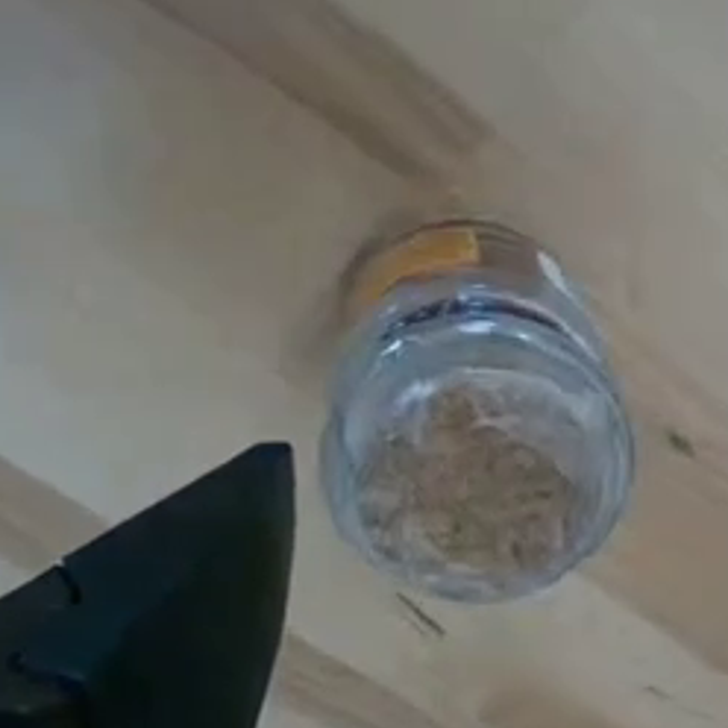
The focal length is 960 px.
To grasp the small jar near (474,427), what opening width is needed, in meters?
0.036
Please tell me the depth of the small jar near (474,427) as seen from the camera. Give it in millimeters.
109
